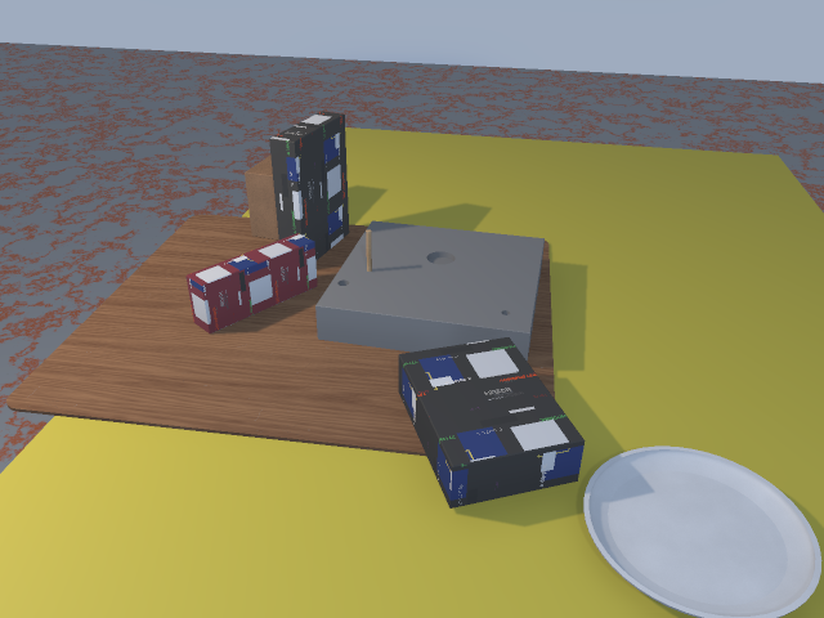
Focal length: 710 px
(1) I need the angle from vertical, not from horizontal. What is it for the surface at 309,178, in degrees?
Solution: 0
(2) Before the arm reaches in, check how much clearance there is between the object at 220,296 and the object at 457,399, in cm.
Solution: 18
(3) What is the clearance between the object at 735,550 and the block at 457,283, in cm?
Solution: 13
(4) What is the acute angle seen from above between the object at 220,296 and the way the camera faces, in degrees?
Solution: 44
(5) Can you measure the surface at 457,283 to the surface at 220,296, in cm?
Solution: 22
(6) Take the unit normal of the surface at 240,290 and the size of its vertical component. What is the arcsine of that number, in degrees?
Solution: 0
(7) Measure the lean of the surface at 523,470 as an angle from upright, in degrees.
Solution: 0
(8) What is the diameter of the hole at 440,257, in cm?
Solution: 3
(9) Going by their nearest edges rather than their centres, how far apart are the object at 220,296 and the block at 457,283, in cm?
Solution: 3
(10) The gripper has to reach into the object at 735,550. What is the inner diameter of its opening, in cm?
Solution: 14
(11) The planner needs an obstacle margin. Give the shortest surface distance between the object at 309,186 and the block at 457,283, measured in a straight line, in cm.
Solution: 4
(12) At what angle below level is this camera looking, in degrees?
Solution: 31
